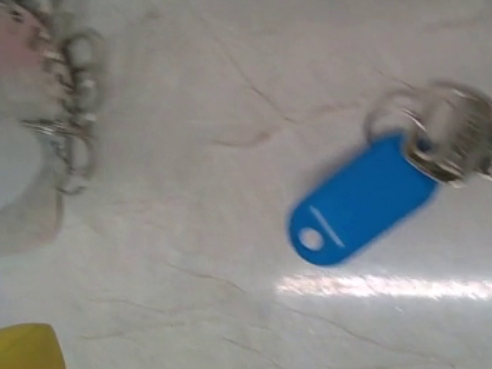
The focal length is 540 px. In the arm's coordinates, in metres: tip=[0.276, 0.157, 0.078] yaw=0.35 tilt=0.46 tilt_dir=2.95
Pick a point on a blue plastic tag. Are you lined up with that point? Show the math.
Blue plastic tag: at (377, 187)
Where the gripper would land: (423, 217)
Gap right in the picture ≈ -0.011 m
Gap up in the picture ≈ 0.010 m
Picture right, in the arm's axes = (cos(yaw), sin(yaw)) = (cos(0.35), sin(0.35)) = (0.939, 0.343)
Picture up, in the arm's axes = (-sin(yaw), cos(yaw)) = (-0.343, 0.939)
Move = gap right × picture right + gap up × picture up = -0.011 × (0.939, 0.343) + 0.010 × (-0.343, 0.939) = (-0.014, 0.006) m
Goal = tip + move = (0.276, 0.157) + (-0.014, 0.006) = (0.262, 0.163) m
Distance to move = √((-0.014)² + 0.006²) = 0.015 m
Lined up (within 0.02 m)? 0.015 < 0.02, so yes
